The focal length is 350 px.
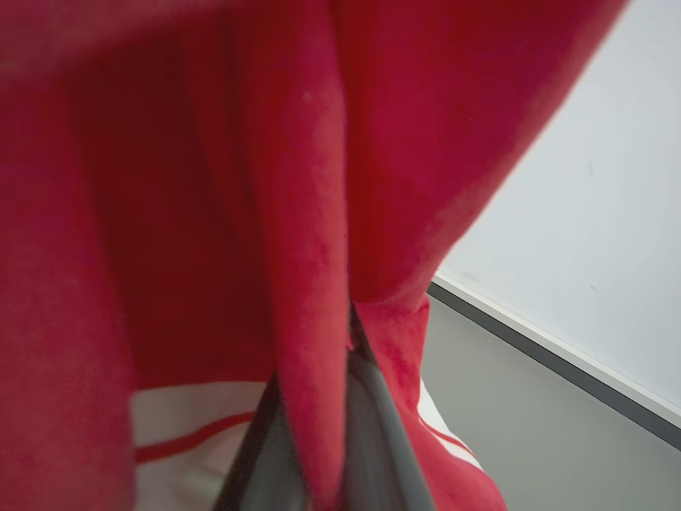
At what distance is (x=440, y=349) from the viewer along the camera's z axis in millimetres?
651

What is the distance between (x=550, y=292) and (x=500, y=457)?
10.59 inches

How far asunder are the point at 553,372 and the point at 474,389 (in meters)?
0.160

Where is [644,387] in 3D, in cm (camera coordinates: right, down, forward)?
(47.0, 20.4, 52.8)

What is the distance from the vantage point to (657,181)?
1.355 feet

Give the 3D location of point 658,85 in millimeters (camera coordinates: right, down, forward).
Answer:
(353, -189, 374)

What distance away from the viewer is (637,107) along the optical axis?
39.6cm

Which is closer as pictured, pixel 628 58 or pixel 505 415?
pixel 628 58

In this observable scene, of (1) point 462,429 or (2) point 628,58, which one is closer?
(2) point 628,58

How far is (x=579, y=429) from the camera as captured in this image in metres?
0.542

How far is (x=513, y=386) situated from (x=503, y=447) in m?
0.115

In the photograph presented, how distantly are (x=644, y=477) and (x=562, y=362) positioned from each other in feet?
0.619

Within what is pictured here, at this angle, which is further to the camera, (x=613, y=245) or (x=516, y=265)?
(x=516, y=265)

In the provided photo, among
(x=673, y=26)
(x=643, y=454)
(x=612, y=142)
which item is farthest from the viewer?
(x=643, y=454)

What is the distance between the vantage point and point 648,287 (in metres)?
0.468

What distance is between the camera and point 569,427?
544mm

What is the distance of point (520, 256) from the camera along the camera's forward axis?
1.924ft

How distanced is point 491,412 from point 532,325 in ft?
0.575

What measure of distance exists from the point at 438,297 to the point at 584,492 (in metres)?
0.390

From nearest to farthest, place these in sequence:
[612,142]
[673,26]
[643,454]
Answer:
[673,26]
[612,142]
[643,454]

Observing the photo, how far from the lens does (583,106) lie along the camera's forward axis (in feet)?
1.422

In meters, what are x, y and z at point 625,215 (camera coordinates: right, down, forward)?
(0.373, -0.053, 0.452)

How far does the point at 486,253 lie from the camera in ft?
2.075
